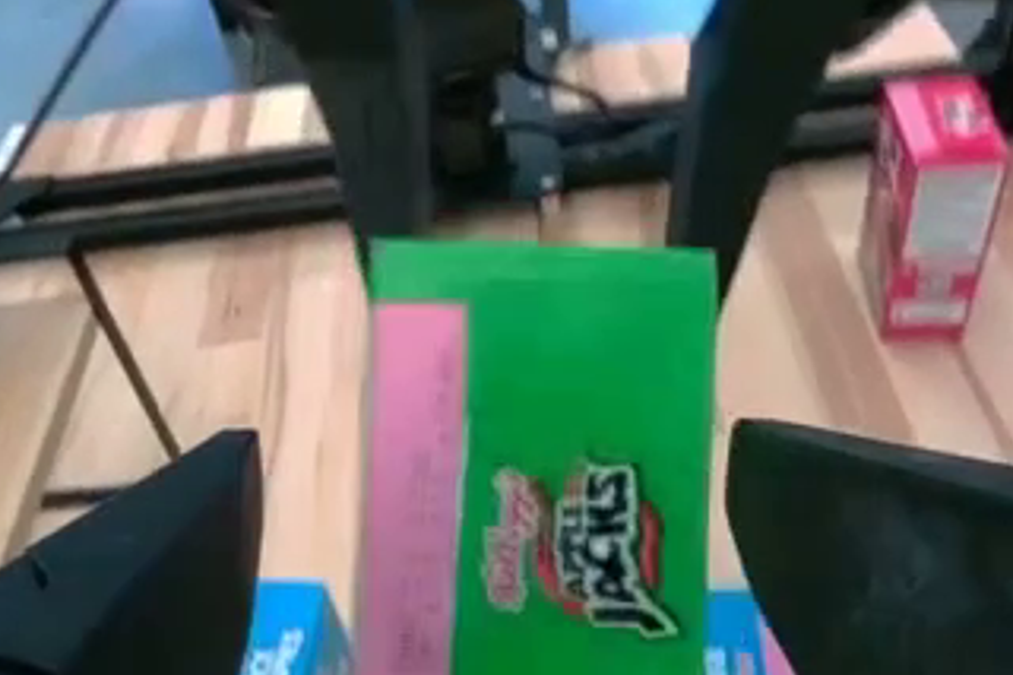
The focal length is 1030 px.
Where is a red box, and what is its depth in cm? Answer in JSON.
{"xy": [938, 172], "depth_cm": 48.2}
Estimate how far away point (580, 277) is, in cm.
12.5
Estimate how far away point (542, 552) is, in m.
0.122
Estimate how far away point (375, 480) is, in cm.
12.7
